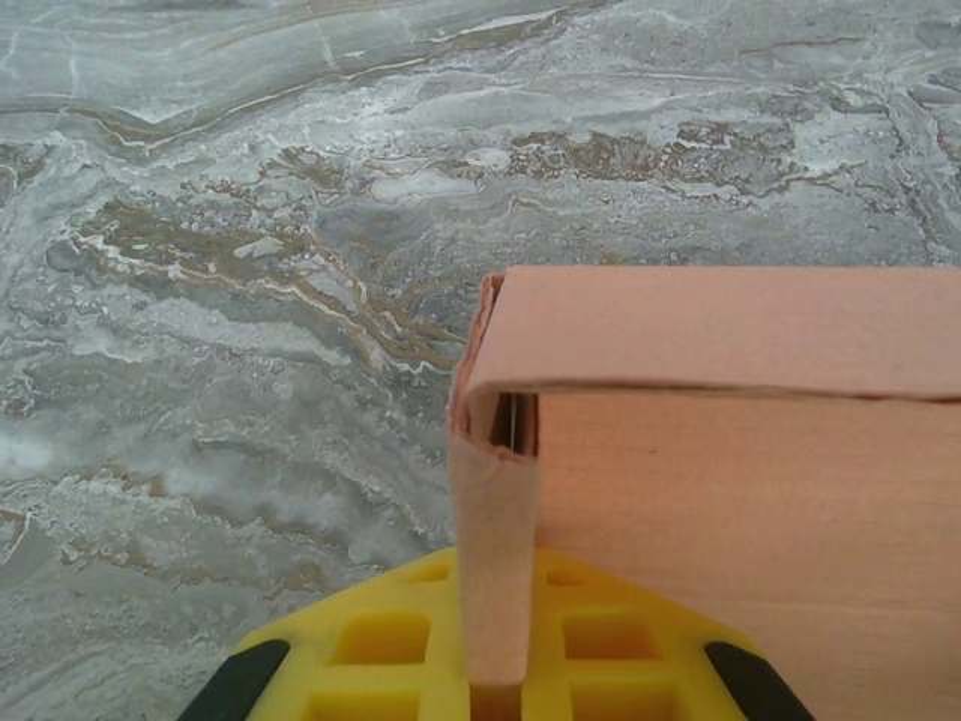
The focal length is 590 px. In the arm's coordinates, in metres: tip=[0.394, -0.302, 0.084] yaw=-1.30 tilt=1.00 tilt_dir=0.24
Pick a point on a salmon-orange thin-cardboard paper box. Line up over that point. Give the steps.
Salmon-orange thin-cardboard paper box: pixel (808, 379)
Going straight down, the gripper lands at: (496, 583)
Gap right in the picture ≈ 0.027 m
Gap up in the picture ≈ 0.009 m
Picture right, in the arm's axes = (cos(yaw), sin(yaw)) = (cos(-1.30), sin(-1.30)) = (0.267, -0.964)
Picture up, in the arm's axes = (-sin(yaw), cos(yaw)) = (0.964, 0.267)
Move = gap right * picture right + gap up * picture up = 0.027 * (0.267, -0.964) + 0.009 * (0.964, 0.267) = (0.016, -0.024) m
Goal = tip + move = (0.394, -0.302) + (0.016, -0.024) = (0.410, -0.326) m
Distance to move = sqrt(0.016^2 + (-0.024)^2) = 0.029 m
Already lined up (within 0.02 m)? 0.029 >= 0.02, so no
